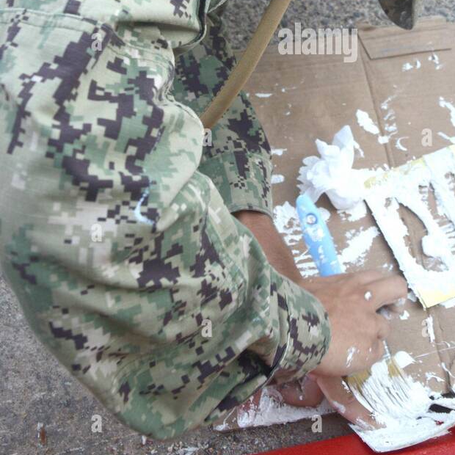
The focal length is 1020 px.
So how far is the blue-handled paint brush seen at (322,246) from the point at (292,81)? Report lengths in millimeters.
Roughly 219mm in a straight line.

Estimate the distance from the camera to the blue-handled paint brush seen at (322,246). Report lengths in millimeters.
Roughly 1042mm from the viewpoint.

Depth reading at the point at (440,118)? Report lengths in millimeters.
Roughly 1161mm from the viewpoint.

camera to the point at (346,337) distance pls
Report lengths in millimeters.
Looks like 930mm.

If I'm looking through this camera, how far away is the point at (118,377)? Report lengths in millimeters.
The depth is 730mm.

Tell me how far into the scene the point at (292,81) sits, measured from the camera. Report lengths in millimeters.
That's 1180mm.

